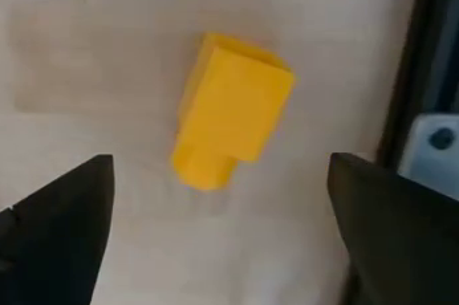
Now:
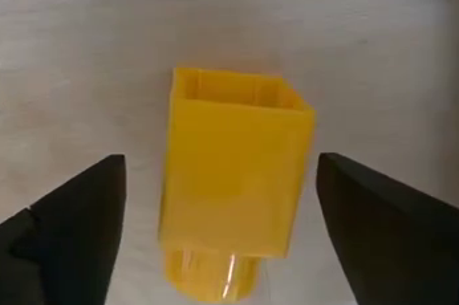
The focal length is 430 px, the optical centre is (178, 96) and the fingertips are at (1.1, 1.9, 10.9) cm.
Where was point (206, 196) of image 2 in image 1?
[218, 111]
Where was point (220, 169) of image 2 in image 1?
[231, 96]
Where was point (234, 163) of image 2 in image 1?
[241, 93]
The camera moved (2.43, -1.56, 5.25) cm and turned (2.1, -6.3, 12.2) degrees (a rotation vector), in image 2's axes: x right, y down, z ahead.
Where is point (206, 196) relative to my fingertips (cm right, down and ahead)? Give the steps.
Same point in image 1: (218, 111)
Lens distortion: small
Corrected for the turn = (218, 111) rotated by (-2.1, 6.3, -12.2) degrees = (270, 113)
Parallax in y = 113 - 196 = -83 px
Pixels from centre = 113 - 96 = 17 px
Depth = (focal length * move down - pixels from centre * move ahead) / parallax = (430 * (-1.56) - 17 * 5.25) / (-83) = (-670.8 - 89.25) / (-83) = -760.05 / (-83) = 9.2 cm
Right of the camera = (x - centre x) * depth / focal length = (206 - 178) * 9.2 / 430 = 0.6 cm
Down from the camera = (y - centre y) * depth / focal length = (196 - 96) * 9.2 / 430 = 2.1 cm
From the fingertips = (right, down, depth) - fingertips = (0.6, 2.1, 9.2) - (1.1, 1.9, 10.9) = (-0.5, 0.2, -1.7) cm
Would closing now pinch that exact spot? yes
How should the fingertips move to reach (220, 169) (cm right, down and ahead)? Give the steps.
Same point in image 1: (231, 96)
Lens distortion: small
Corrected for the turn = (231, 96) rotated by (-2.1, 6.3, -12.2) degrees = (280, 95)
Parallax in y = 95 - 169 = -74 px
Pixels from centre = 95 - 96 = -1 px
Depth = (focal length * move down - pixels from centre * move ahead) / parallax = (430 * (-1.56) - (-1) * 5.25) / (-74) = (-670.8 - (-5.25)) / (-74) = -665.55 / (-74) = 9.0 cm
Right of the camera = (x - centre x) * depth / focal length = (220 - 178) * 9.0 / 430 = 0.9 cm
Down from the camera = (y - centre y) * depth / focal length = (169 - 96) * 9.0 / 430 = 1.5 cm
From the fingertips = (right, down, depth) - fingertips = (0.9, 1.5, 9.0) - (1.1, 1.9, 10.9) = (-0.2, -0.4, -1.9) cm
Would closing now pinch that exact spot? yes
